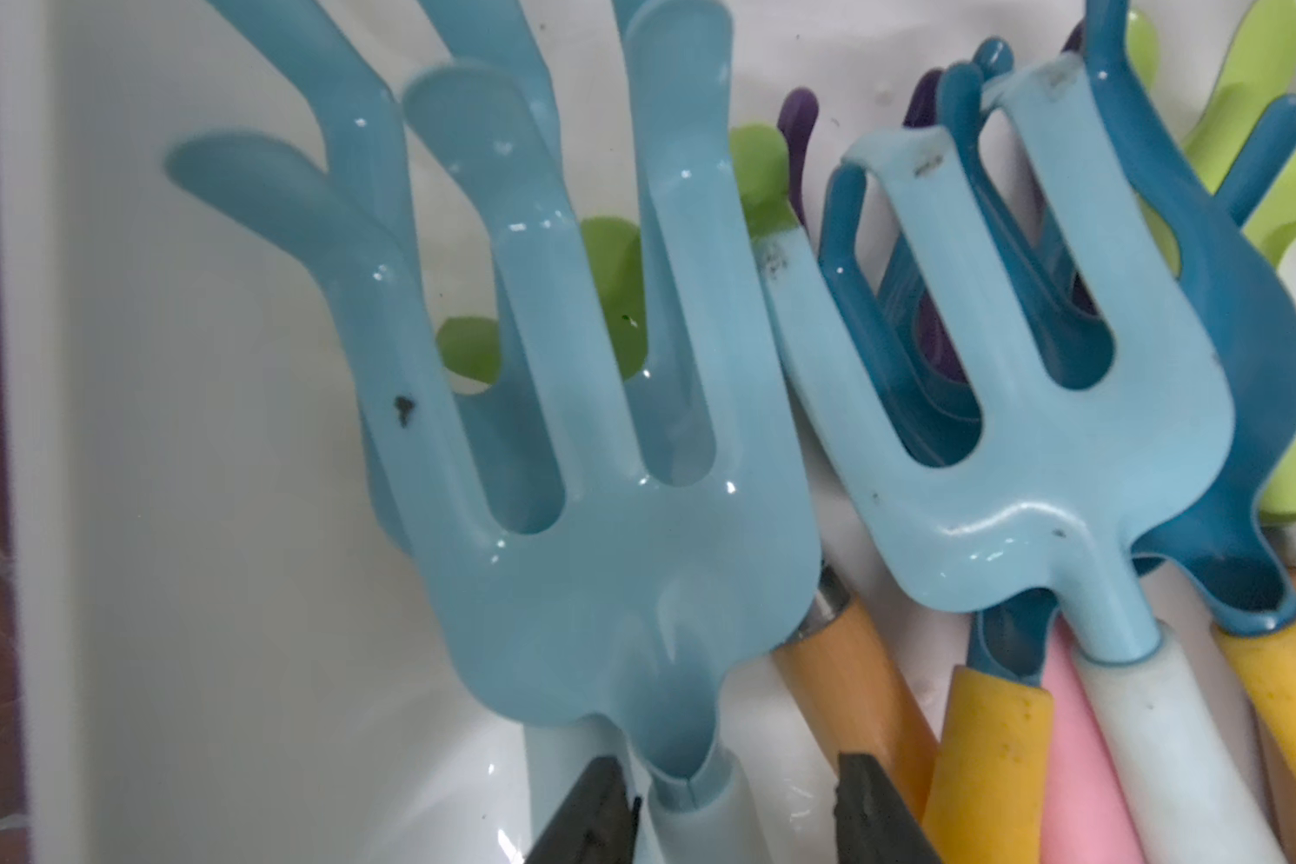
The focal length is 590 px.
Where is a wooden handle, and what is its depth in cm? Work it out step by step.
Pixel: (849, 686)
Endpoints: (818, 746), (912, 694)
Apparent span = sqrt((912 - 818)^2 + (746 - 694)^2) = 107 px
True span ≈ 2.2 cm
Distance = focal length * true span / apparent span = 590 * 2.2 / 107 = 12.1 cm
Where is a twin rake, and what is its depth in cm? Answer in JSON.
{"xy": [262, 172], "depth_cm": 7.3}
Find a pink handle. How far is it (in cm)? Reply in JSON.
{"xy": [1083, 840], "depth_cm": 11.7}
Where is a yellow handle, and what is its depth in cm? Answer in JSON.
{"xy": [993, 769], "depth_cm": 10.3}
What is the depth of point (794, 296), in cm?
9.8
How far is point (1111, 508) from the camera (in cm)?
10.1
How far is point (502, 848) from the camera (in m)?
0.14
